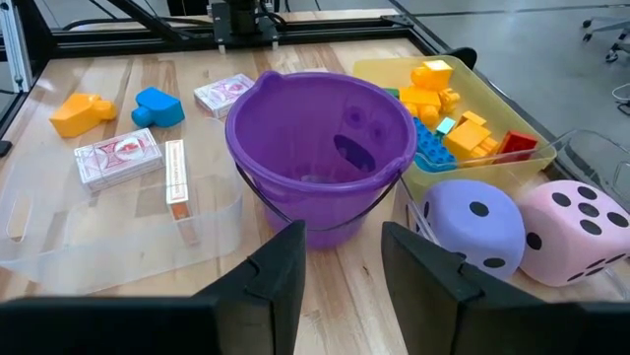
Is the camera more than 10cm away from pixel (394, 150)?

yes

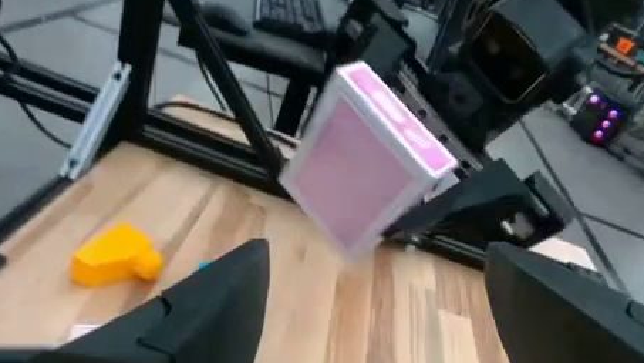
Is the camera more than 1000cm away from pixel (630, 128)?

no

